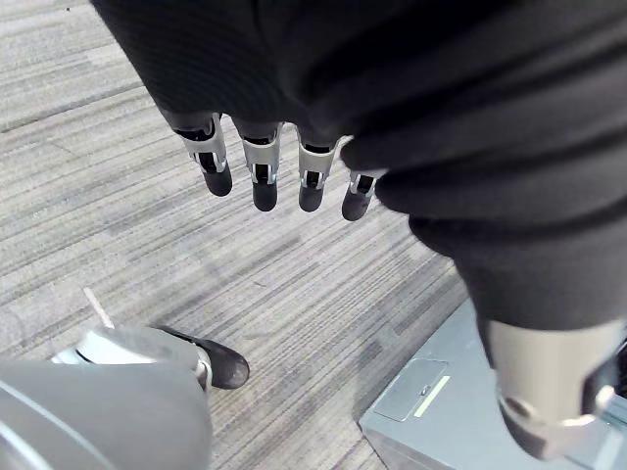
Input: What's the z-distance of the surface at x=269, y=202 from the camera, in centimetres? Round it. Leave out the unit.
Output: 17
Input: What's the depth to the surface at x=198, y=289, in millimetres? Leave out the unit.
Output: 533
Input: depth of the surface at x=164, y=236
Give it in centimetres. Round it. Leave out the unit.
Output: 53
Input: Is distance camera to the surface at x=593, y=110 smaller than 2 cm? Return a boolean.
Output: False
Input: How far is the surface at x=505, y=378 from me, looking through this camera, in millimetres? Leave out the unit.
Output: 80
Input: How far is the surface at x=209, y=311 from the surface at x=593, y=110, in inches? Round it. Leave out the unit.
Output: 22
